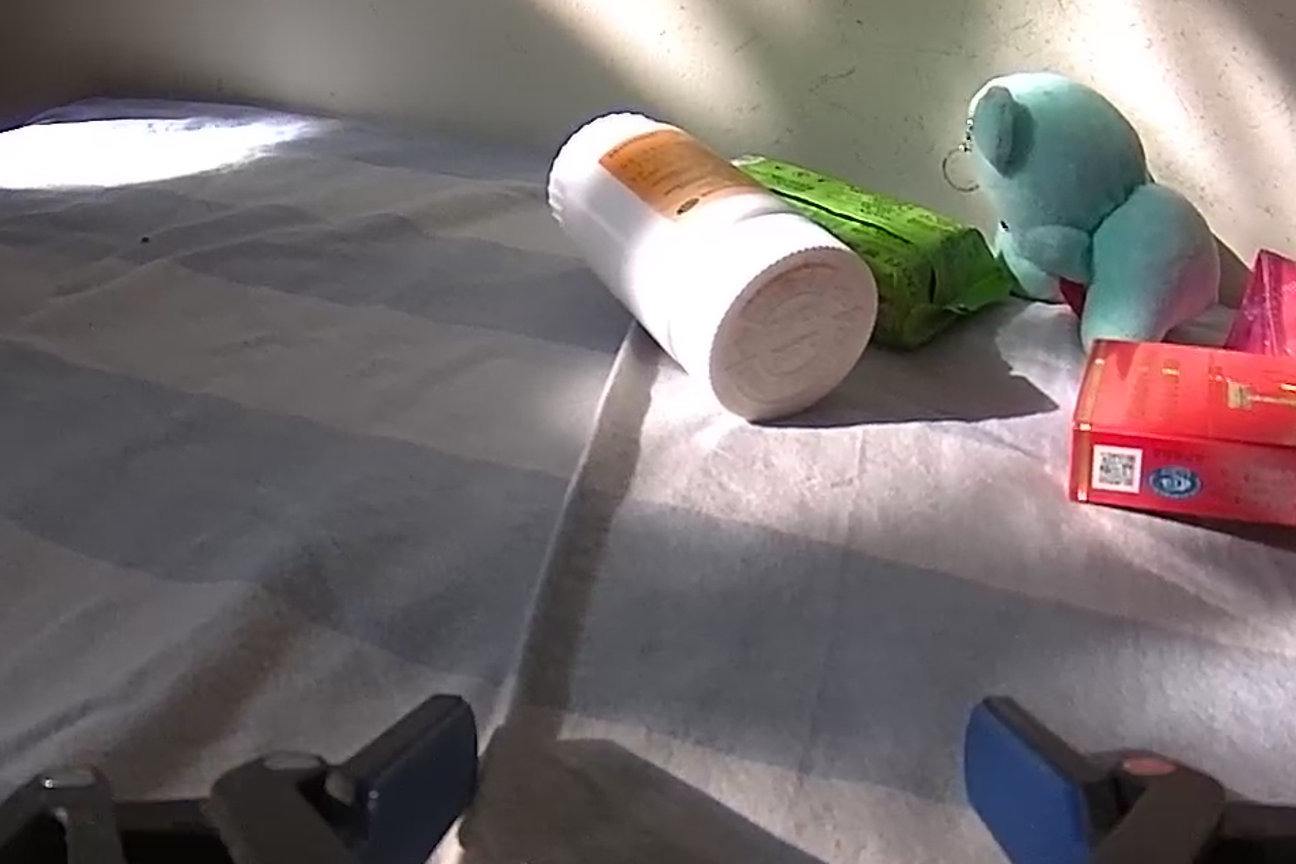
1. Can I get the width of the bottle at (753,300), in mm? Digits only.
48
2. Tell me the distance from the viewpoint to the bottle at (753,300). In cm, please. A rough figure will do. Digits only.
24
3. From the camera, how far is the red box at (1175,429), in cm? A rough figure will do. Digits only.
23
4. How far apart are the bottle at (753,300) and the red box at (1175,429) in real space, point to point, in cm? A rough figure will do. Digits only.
11
